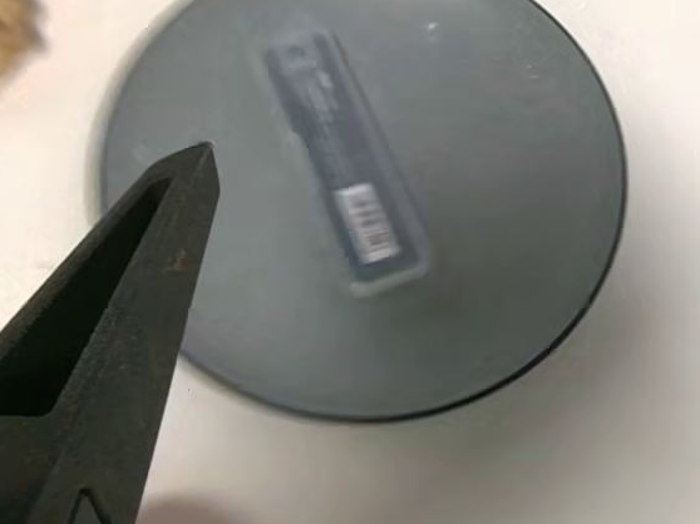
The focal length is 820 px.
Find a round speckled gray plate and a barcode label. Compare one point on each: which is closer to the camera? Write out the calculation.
Round speckled gray plate: pixel (359, 58), depth ~ 40.7 cm
Barcode label: pixel (375, 243), depth ~ 36.6 cm
Compare the depths: 36.6 < 40.7
Closer to the camera: barcode label
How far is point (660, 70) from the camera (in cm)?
44.1
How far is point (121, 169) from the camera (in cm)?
35.8
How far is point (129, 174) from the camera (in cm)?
35.8
